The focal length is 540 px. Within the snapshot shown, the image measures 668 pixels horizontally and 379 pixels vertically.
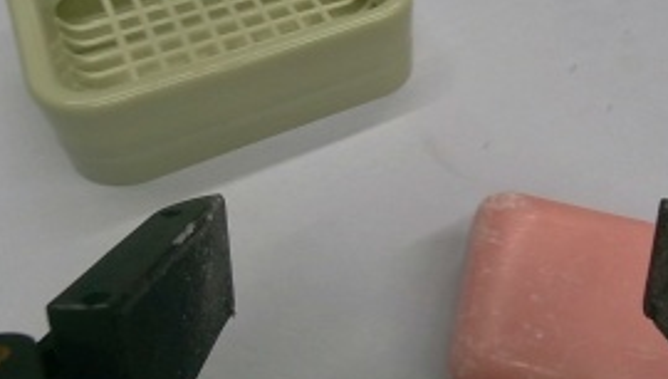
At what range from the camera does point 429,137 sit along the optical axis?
183 mm

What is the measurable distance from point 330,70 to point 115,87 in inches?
2.49

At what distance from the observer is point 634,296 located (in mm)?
119

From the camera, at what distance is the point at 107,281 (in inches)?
2.72

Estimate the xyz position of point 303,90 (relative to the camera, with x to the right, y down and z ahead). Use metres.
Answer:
(-0.009, -0.032, 0.176)

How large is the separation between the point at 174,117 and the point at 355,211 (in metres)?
0.060

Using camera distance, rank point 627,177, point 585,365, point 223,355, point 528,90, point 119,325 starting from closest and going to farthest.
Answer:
point 119,325, point 585,365, point 223,355, point 627,177, point 528,90

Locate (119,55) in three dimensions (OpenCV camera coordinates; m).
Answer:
(-0.071, -0.045, 0.188)

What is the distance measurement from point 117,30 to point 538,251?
0.158 m

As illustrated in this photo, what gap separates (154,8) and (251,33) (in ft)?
0.126

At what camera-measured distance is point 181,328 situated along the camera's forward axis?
78 millimetres

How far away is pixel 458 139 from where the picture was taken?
0.182 m

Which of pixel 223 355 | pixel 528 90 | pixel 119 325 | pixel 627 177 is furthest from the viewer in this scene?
pixel 528 90

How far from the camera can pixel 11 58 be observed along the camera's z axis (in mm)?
212

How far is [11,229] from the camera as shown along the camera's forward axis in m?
0.169

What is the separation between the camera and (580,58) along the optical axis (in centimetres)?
20.3

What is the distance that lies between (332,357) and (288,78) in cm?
8.5

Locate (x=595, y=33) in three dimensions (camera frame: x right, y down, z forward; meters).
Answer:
(0.107, -0.064, 0.211)

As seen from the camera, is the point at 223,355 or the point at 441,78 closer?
the point at 223,355

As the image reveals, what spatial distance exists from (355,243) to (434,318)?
3.2cm

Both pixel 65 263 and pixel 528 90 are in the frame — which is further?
pixel 528 90

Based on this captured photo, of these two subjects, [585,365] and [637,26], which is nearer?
[585,365]

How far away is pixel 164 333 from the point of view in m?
0.073
